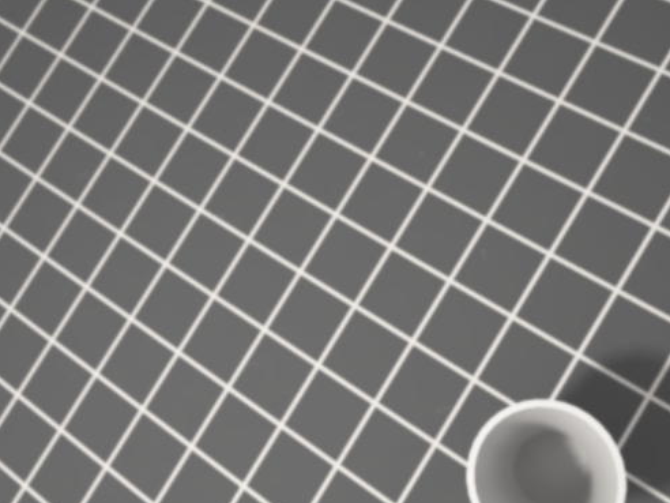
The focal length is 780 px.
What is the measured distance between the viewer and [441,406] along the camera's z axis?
0.475 meters

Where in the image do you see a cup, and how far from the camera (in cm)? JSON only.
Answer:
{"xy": [546, 480], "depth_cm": 44.4}

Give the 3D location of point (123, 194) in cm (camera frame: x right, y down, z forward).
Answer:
(-15.5, -4.2, 57.9)

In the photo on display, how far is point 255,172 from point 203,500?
8.78 inches

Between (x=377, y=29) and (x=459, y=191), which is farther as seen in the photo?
(x=377, y=29)

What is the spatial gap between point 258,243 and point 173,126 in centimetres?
11.6

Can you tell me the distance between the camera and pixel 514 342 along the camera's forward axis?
0.471 m

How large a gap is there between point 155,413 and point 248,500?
0.089 metres

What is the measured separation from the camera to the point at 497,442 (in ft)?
1.289

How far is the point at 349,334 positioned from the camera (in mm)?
503

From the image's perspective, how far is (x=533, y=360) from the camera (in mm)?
465

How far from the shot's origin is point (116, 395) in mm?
543

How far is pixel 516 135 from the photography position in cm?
50.0

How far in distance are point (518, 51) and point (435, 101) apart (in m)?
0.063

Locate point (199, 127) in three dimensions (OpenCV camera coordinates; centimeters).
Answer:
(-9.8, -9.0, 57.2)

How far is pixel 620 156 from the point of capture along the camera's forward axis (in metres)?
0.478
